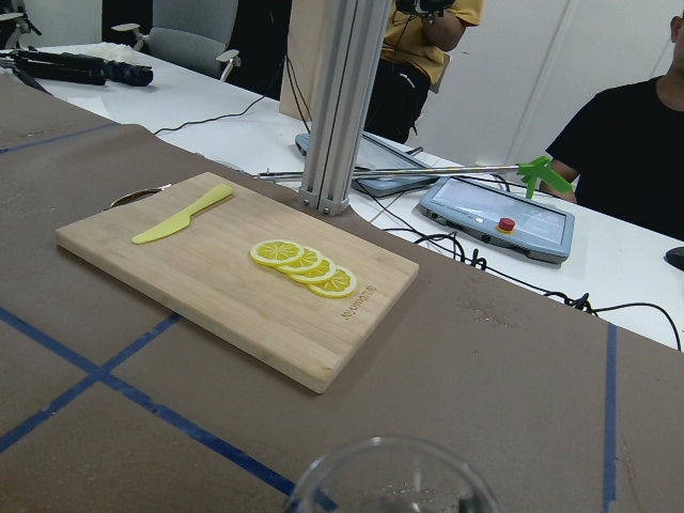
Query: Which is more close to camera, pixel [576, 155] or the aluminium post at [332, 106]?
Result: aluminium post at [332, 106]
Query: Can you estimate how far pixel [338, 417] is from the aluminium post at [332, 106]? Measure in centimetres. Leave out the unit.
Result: 38.3
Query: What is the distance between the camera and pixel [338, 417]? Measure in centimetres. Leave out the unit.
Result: 40.4
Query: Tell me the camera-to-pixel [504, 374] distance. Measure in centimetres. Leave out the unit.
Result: 48.8
